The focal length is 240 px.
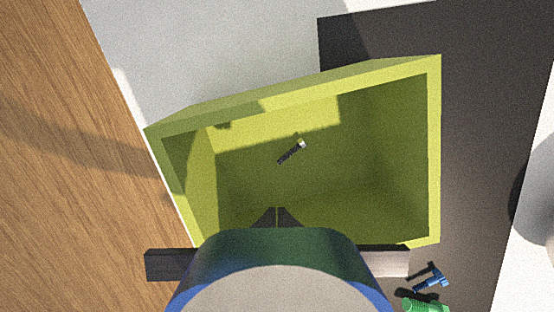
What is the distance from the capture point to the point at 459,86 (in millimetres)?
215

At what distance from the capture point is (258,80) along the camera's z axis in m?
0.207

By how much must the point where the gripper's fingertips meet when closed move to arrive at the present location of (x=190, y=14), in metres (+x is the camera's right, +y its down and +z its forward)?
(-0.068, -0.154, 0.020)

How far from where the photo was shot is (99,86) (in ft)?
3.092

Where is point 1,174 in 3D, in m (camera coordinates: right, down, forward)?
(-1.217, 0.082, 1.050)

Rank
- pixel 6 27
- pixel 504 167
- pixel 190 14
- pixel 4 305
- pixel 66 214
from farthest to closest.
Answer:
1. pixel 4 305
2. pixel 66 214
3. pixel 6 27
4. pixel 504 167
5. pixel 190 14

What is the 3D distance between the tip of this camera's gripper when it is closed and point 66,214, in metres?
1.410

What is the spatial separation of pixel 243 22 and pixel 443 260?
34.0 cm

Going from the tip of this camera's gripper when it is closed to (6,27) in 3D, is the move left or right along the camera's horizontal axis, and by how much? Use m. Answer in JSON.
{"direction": "left", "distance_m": 0.977}

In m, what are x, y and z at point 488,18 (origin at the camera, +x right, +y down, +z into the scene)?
(0.175, -0.114, 0.197)

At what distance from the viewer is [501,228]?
0.901 feet

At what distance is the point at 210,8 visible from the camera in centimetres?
18.7

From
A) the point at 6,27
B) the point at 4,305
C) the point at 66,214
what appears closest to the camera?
the point at 6,27

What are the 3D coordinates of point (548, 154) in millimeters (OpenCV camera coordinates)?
(281, -1, 246)

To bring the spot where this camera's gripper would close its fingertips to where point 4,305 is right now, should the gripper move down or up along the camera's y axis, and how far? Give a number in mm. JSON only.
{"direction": "down", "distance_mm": 780}

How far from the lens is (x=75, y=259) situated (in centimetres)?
122.6

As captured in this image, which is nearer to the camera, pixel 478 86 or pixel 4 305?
pixel 478 86

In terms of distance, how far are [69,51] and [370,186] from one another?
1.173 m

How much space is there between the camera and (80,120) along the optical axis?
0.986 m

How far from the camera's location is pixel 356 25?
19.4 centimetres

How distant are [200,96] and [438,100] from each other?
0.576 feet

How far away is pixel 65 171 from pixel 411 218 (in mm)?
1363

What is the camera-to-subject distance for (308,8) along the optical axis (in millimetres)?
190

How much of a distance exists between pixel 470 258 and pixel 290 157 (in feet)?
0.853

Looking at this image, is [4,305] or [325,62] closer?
[325,62]

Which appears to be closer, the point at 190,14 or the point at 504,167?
the point at 190,14

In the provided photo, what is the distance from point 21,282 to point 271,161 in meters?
1.823
